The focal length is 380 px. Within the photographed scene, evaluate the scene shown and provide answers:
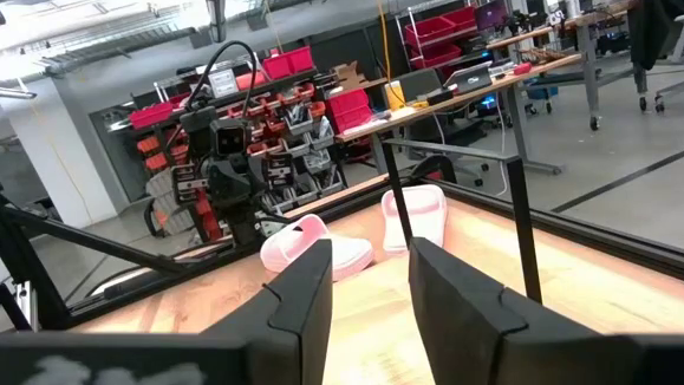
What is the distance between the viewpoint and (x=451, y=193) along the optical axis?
70.7 cm

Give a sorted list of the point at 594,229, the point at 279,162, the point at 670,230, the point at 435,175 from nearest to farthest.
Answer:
1. the point at 594,229
2. the point at 279,162
3. the point at 435,175
4. the point at 670,230

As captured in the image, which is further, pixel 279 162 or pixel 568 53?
pixel 568 53

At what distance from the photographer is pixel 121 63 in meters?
4.350

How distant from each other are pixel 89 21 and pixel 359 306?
14.455 ft

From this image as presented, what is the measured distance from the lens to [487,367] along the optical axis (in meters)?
0.064

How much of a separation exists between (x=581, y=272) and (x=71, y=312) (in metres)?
0.787

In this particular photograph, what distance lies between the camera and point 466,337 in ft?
0.232

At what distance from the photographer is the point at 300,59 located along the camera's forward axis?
2218 mm

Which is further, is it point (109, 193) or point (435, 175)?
point (109, 193)

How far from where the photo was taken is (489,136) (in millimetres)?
3541

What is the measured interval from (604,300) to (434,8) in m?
5.081

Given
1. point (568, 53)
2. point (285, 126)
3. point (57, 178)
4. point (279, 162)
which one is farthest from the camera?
point (57, 178)

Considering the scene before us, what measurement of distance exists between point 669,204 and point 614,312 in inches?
85.18

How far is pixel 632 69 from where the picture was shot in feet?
11.417

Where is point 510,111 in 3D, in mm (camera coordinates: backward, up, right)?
(-3004, 633, 1317)

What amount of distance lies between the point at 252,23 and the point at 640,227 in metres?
4.501

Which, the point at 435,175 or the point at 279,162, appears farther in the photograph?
the point at 435,175

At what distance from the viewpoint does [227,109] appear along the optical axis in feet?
7.263

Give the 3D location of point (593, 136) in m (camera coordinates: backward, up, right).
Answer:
(-3.184, 0.465, 2.076)

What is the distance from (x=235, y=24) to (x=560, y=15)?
3565 mm

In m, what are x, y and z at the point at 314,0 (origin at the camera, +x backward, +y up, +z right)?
(-4.824, 2.449, -0.350)

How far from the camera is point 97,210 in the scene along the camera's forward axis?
14.656 ft
